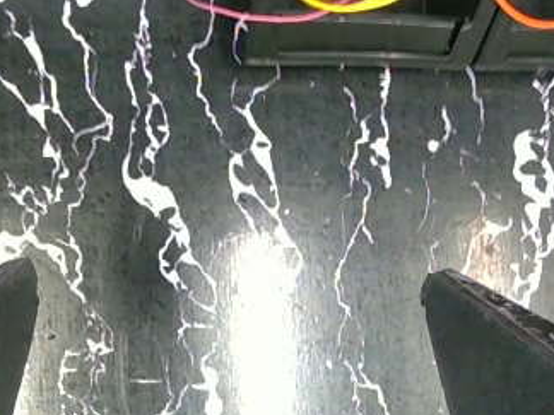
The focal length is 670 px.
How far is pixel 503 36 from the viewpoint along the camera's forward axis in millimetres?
336

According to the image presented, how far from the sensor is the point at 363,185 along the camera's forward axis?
0.365m

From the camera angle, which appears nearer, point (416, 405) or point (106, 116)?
point (106, 116)

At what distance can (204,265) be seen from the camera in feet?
1.126

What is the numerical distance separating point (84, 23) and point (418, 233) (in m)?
0.210

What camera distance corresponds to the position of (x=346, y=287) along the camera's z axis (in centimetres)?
36.0

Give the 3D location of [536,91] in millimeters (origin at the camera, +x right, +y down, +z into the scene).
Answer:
(150, -68, 392)

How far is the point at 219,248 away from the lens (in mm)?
346

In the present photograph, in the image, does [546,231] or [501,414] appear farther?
[546,231]

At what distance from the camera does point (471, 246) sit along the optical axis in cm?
37.7

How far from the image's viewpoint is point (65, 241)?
328mm

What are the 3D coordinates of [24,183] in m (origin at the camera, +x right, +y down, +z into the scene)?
(-0.126, -0.012, 0.325)

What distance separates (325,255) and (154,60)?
136mm

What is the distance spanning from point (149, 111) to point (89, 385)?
5.56 inches

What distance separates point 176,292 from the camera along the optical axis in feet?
1.113

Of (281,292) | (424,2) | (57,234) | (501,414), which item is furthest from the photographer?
(424,2)

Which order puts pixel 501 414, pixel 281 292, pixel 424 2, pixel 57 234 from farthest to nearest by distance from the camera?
pixel 424 2, pixel 281 292, pixel 57 234, pixel 501 414

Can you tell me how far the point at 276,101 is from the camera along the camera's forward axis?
35.7cm

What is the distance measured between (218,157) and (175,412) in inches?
5.19

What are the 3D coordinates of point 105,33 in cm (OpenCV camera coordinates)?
(-8.9, -9.0, 33.8)

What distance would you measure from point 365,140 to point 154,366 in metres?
0.163

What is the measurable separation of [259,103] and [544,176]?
0.562 feet

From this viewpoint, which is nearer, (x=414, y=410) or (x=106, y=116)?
(x=106, y=116)
